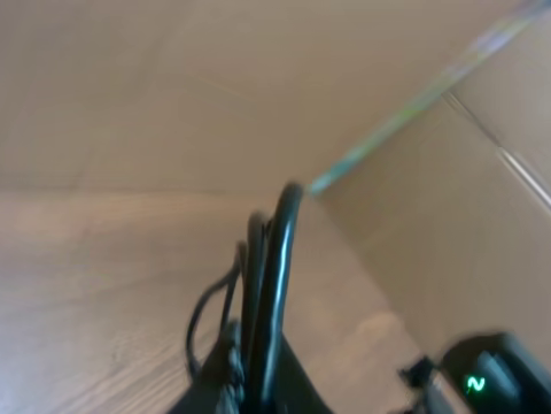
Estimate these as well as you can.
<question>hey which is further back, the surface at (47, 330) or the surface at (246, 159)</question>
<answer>surface at (246, 159)</answer>
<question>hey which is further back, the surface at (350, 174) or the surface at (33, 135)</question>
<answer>surface at (350, 174)</answer>
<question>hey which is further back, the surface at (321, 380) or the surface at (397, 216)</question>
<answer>surface at (397, 216)</answer>
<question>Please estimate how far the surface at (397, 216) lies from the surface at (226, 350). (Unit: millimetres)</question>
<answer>988</answer>
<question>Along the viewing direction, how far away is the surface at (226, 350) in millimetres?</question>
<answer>74</answer>
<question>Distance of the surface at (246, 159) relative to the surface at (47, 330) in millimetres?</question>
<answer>453</answer>
